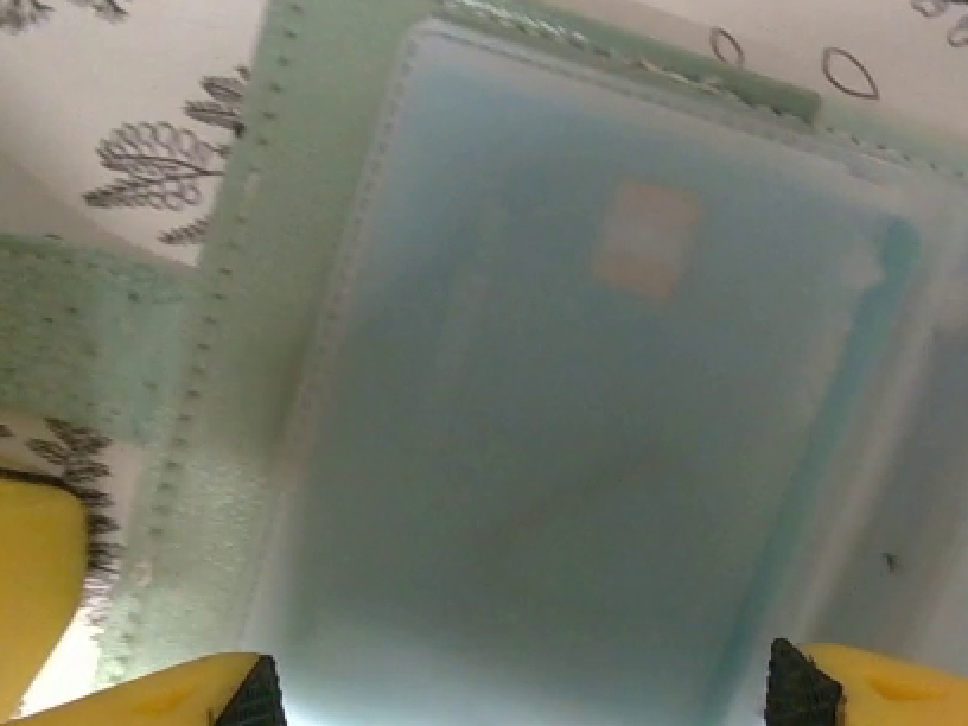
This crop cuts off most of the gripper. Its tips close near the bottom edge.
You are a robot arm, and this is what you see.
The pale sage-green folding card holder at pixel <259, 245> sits 0.057 m from the gripper's fingertips.
